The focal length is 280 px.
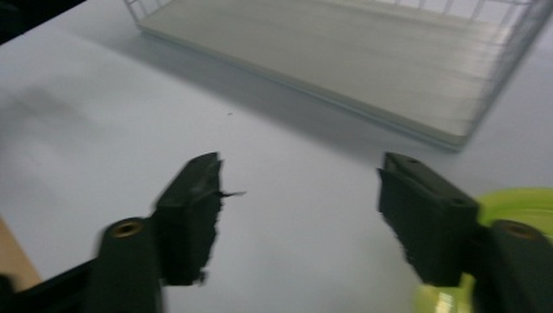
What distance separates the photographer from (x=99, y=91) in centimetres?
31.3

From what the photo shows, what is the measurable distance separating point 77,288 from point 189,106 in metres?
0.235

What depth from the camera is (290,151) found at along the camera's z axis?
0.230 m

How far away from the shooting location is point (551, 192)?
173 millimetres

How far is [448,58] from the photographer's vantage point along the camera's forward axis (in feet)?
0.811

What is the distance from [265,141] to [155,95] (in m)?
0.138

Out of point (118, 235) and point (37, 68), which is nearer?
point (118, 235)

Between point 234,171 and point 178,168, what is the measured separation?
4.9 centimetres

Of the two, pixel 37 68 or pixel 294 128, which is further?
pixel 37 68

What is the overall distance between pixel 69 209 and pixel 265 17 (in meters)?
0.274

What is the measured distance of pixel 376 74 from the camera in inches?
9.71

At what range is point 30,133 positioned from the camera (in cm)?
28.6

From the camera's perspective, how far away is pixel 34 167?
0.258 m

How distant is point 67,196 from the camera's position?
0.234 metres

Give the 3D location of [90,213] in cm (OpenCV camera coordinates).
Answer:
(-14.6, 4.5, 22.1)

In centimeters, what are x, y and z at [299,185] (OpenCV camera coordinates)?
(1.7, 2.2, 21.1)

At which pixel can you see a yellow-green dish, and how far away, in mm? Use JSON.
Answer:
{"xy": [522, 210], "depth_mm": 174}

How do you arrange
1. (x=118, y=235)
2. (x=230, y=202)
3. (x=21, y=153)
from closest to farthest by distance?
(x=118, y=235) → (x=230, y=202) → (x=21, y=153)
